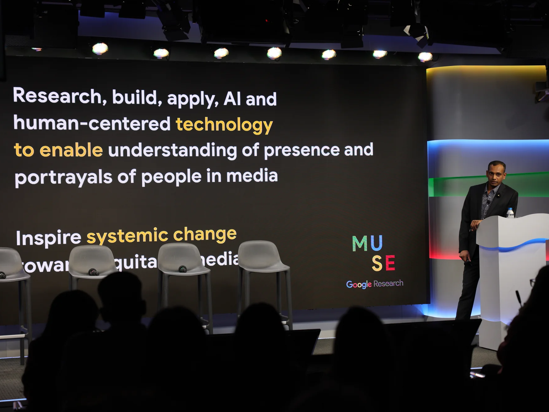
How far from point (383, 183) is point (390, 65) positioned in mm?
1287

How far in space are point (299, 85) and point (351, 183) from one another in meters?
1.17

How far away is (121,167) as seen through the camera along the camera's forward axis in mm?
11262

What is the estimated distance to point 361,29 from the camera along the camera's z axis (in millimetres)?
10568

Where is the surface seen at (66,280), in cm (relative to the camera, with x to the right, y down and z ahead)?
(-199, 71, 1100)

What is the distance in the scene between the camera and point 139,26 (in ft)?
38.4

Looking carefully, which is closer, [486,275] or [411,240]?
[486,275]

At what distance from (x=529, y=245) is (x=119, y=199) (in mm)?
3932

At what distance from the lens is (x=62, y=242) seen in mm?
10990

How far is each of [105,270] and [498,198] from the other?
3.61 m

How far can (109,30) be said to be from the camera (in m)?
11.5

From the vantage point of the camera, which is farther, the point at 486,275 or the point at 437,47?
the point at 437,47

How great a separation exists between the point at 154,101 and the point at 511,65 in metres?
4.00

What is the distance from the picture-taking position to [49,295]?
10935mm

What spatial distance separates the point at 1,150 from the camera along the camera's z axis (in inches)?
423

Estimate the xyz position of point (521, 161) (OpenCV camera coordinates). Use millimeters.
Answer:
(2705, -487, 12587)

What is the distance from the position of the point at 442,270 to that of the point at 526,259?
7.86ft

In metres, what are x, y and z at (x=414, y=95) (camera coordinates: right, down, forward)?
(1.51, -1.19, 12.44)

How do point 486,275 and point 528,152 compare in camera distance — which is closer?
point 486,275

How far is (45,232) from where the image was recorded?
10.9 m

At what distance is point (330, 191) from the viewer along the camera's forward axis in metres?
12.1
